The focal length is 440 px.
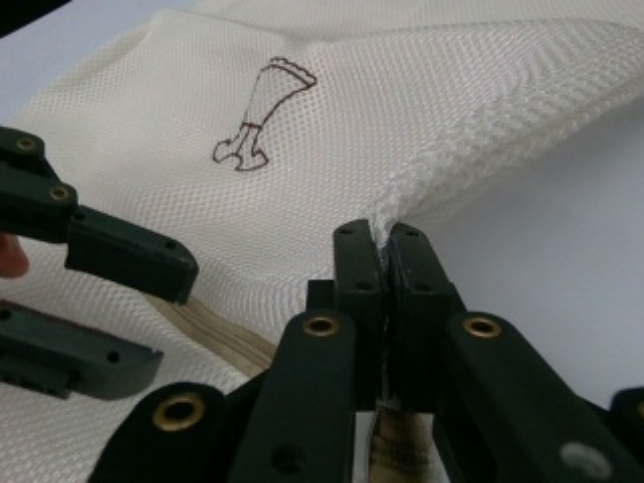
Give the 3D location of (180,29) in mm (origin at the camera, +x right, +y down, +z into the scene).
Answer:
(-113, -170, 352)

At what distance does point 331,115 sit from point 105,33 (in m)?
0.340

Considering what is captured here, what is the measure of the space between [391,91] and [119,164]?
17.5cm

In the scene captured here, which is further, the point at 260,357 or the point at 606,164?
the point at 606,164

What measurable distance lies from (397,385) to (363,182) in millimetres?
140

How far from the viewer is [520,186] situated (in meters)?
0.205

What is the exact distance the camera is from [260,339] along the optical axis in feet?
0.541

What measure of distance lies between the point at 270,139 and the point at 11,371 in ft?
0.503

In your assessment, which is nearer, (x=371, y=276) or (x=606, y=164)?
(x=371, y=276)

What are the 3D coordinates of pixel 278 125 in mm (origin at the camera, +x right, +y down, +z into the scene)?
(-23, -62, 233)

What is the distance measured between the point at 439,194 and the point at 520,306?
66 mm

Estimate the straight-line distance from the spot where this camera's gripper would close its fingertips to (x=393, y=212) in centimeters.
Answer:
1.8

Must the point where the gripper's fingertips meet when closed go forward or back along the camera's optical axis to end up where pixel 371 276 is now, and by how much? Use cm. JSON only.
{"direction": "back", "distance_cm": 2.8}

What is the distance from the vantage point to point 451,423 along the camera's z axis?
0.070 metres

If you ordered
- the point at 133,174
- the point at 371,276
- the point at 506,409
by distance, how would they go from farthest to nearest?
1. the point at 133,174
2. the point at 371,276
3. the point at 506,409

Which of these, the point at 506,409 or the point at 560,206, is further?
the point at 560,206

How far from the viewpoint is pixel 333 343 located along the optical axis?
67 mm

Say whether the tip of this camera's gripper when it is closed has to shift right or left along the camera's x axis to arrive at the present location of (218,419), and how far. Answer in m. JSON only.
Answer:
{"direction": "left", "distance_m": 0.026}

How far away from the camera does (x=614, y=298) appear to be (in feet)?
0.531

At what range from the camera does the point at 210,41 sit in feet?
1.093

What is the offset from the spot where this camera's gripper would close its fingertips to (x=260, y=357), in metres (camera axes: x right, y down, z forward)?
(-0.035, 0.036, 0.048)

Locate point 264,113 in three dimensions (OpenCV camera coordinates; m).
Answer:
(-0.031, -0.070, 0.240)

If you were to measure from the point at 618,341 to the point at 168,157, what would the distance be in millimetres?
246

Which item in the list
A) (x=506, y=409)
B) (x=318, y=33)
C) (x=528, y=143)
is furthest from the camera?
(x=318, y=33)

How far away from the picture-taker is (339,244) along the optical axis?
0.097 meters

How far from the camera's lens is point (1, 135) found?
14.7 cm

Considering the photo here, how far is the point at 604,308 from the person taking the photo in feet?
0.527
